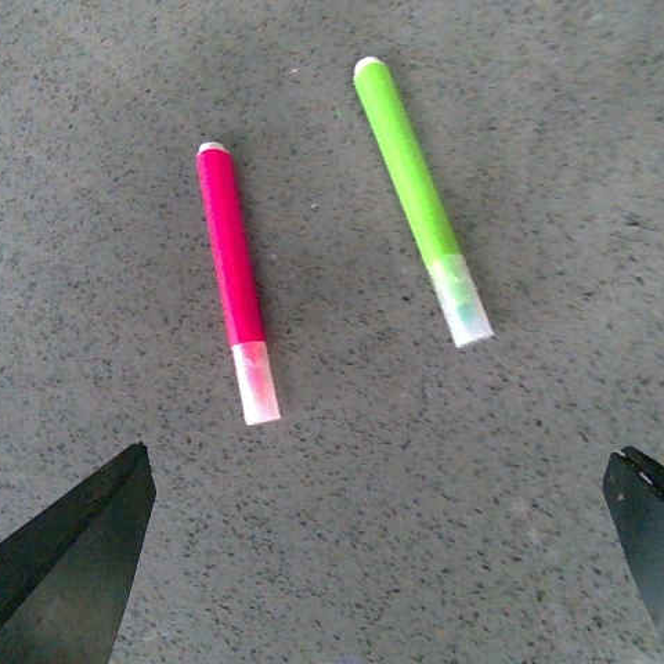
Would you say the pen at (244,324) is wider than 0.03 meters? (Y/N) N
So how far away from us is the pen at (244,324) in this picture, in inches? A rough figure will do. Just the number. 9
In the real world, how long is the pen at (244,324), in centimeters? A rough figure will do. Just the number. 13
